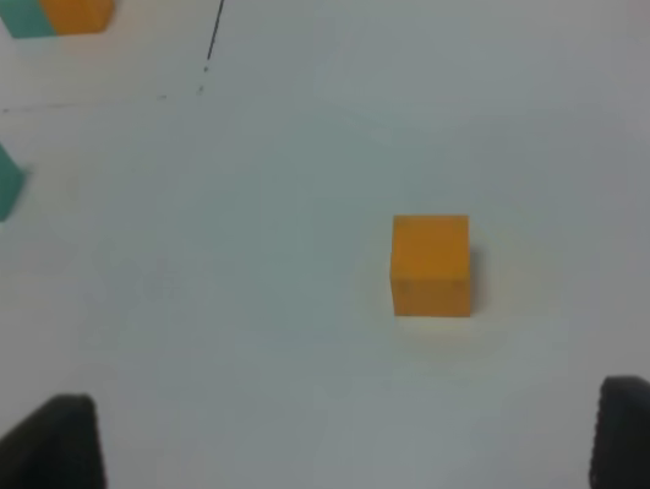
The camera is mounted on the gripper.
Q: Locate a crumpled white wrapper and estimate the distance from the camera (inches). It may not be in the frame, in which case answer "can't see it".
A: can't see it
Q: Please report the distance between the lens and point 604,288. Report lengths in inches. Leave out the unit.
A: 15.7
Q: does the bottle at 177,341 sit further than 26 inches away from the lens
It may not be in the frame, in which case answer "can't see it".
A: can't see it
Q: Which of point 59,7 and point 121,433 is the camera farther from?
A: point 59,7
